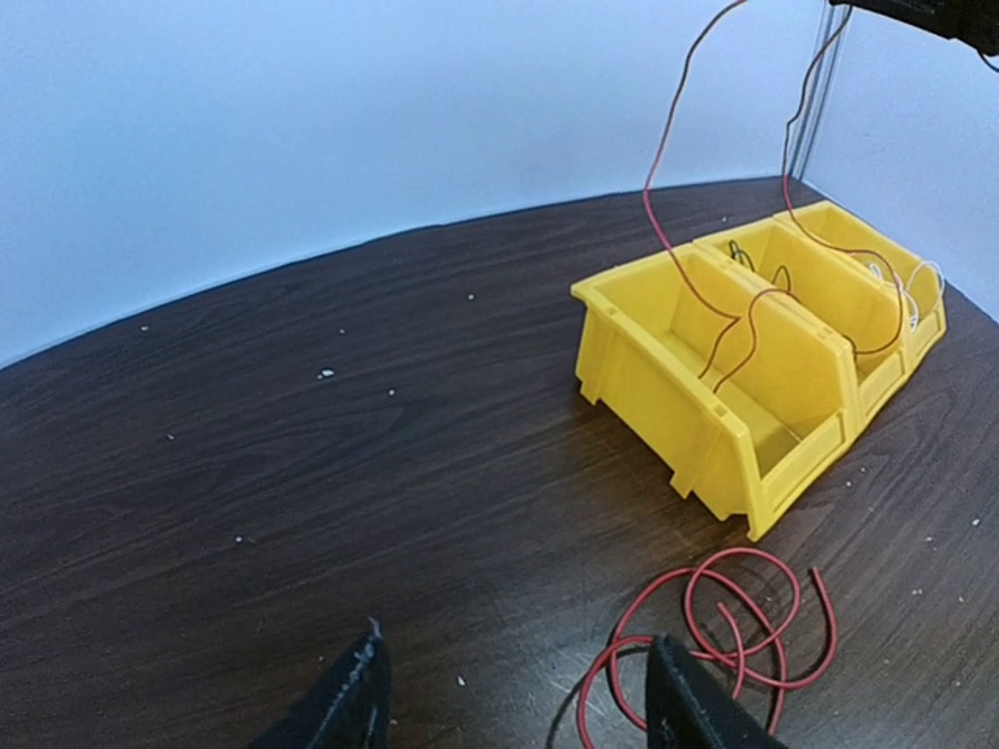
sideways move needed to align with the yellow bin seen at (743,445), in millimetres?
The sideways correction needed to align the end effector with the yellow bin seen at (743,445) is 111 mm right.
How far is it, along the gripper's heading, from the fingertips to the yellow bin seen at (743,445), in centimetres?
Looking down the gripper's axis, the fingertips are behind the yellow bin seen at (743,445) by 14.7 cm.
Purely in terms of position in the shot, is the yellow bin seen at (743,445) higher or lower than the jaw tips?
The yellow bin seen at (743,445) is higher in the shot.
